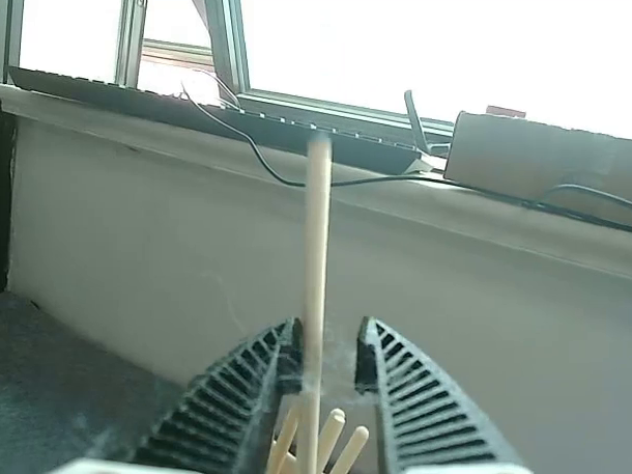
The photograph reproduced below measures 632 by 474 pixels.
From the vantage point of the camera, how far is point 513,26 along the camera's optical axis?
63.7 centimetres

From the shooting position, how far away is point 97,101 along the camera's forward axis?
0.455 metres

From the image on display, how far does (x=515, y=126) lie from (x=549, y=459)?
0.248m

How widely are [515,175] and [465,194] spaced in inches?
1.36

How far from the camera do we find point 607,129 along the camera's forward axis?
62.4 centimetres

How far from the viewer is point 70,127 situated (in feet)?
1.621

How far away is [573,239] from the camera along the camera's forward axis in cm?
30.2

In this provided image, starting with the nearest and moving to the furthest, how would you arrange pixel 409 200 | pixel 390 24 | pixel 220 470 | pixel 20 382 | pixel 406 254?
pixel 220 470
pixel 409 200
pixel 406 254
pixel 20 382
pixel 390 24

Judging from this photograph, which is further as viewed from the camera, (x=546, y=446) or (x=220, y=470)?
(x=546, y=446)

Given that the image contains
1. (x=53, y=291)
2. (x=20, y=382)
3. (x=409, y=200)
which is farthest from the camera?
(x=53, y=291)

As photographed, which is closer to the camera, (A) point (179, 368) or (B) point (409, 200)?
(B) point (409, 200)

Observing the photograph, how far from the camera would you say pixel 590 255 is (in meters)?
0.302

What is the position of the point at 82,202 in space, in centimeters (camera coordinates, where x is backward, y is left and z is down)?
(-55.1, 26.9, -3.9)

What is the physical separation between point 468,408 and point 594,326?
286mm

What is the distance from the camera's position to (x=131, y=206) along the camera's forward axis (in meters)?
0.515

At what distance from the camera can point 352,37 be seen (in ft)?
2.428

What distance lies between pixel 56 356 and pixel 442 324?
1.440ft

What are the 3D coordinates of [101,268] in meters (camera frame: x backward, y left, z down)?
(-0.552, 0.249, 0.036)

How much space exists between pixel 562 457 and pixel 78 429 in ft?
1.341

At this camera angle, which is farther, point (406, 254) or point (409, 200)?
point (406, 254)

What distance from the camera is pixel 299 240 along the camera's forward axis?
422mm

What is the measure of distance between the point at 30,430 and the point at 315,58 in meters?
0.640

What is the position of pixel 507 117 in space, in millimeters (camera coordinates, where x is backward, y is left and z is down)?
(-308, -127, -79)
